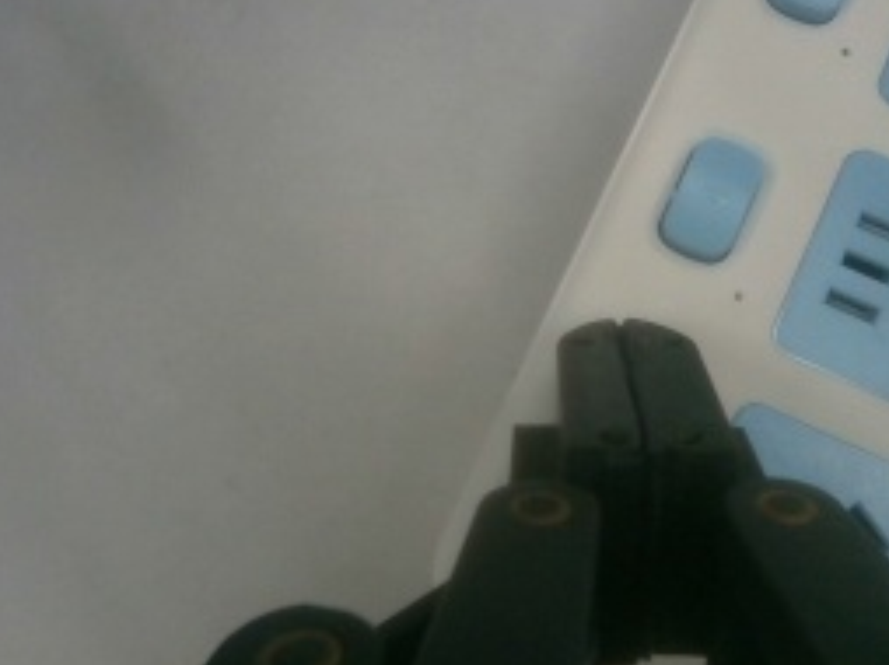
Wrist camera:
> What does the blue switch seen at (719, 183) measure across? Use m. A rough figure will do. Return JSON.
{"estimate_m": 0.01}
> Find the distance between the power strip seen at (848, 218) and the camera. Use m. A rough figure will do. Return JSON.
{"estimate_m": 0.11}
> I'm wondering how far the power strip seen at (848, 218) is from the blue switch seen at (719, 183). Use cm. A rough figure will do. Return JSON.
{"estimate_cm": 2}
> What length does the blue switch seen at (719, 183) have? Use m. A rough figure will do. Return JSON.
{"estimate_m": 0.02}
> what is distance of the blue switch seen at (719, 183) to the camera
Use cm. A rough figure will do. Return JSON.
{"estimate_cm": 11}
